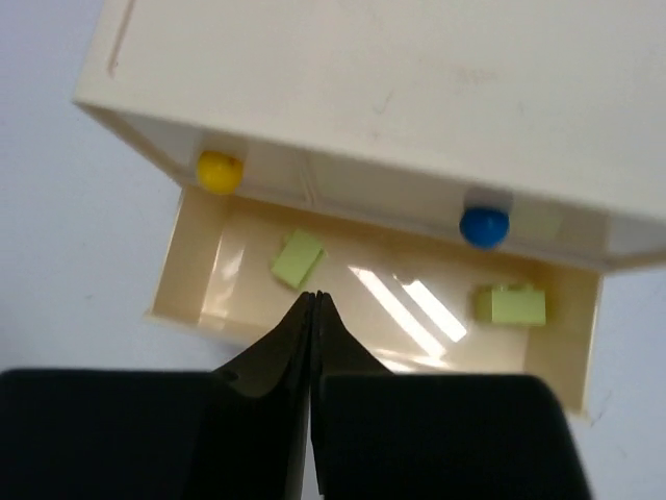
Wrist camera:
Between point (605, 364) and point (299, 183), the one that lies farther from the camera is point (605, 364).
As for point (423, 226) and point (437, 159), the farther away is point (423, 226).
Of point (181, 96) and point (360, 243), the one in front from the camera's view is point (181, 96).
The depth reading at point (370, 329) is 271 millimeters.
